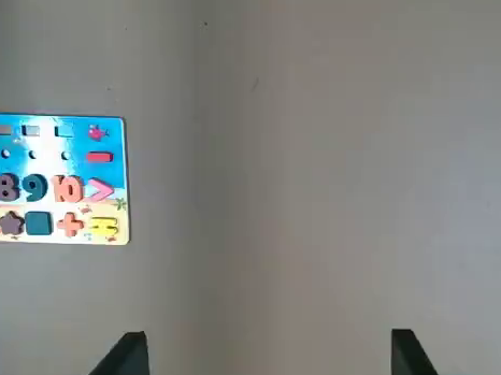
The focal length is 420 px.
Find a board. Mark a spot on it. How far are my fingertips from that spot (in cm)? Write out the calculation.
Where the fingertips would meet: pixel (273, 332), depth: about 15.6 cm
Board: pixel (38, 178), depth: about 57.1 cm
Forward = object depth - fingertip depth = 57.1 - 15.6 = 41.5 cm
Right of the fingertips: about -34.8 cm
Down from the fingertips: about -6.5 cm
Straight-line distance = sqrt(forward^2 + right^2 + down^2) = sqrt(41.5^2 + (-34.8)^2 + (-6.5)^2) = 54.5 cm
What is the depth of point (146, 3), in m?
0.53
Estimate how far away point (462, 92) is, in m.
0.54
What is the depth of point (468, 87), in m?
0.54
